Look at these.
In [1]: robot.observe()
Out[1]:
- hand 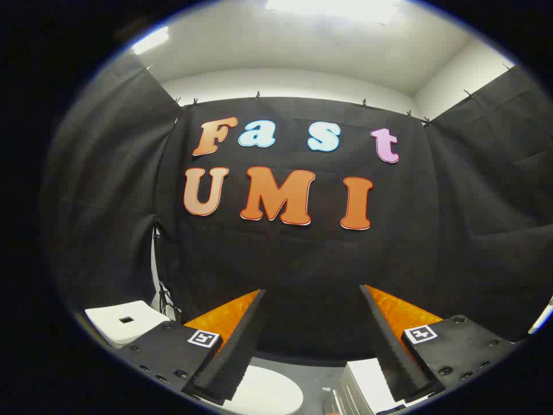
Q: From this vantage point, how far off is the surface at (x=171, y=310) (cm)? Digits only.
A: 118.1
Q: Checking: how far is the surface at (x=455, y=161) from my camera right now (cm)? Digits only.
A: 82.8
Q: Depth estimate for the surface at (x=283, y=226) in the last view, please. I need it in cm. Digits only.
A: 99.5
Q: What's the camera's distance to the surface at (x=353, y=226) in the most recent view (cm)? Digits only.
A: 93.3
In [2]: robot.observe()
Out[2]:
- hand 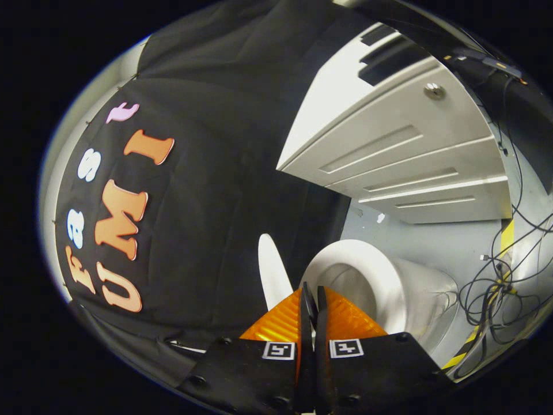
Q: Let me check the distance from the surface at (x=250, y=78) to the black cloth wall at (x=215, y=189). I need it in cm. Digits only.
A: 83.8
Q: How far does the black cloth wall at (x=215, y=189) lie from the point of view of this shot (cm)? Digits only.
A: 91.2
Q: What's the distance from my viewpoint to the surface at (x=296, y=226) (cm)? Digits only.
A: 107.0
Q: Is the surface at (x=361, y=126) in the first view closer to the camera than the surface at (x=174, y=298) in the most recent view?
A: No.
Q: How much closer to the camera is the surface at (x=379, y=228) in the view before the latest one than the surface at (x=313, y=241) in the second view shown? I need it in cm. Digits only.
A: 20.3
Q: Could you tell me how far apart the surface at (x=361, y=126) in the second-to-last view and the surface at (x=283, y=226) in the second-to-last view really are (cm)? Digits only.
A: 92.7
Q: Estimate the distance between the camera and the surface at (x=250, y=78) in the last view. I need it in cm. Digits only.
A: 92.1
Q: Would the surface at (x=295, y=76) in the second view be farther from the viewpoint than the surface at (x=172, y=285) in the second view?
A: Yes.
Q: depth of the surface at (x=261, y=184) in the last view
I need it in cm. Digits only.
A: 99.2
